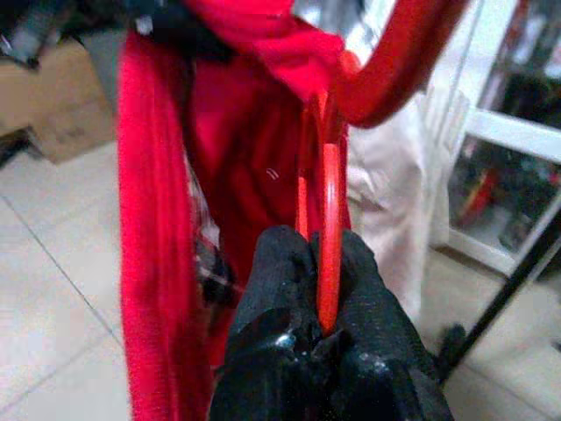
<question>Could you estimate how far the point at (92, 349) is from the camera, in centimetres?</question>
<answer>86.3</answer>
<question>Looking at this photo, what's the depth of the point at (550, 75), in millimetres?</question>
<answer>685</answer>
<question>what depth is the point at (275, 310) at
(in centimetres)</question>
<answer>6.3</answer>
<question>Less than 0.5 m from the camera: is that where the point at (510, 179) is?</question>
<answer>No.</answer>
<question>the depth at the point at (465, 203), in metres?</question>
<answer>0.942</answer>
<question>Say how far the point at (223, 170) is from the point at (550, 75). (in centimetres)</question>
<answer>78.3</answer>
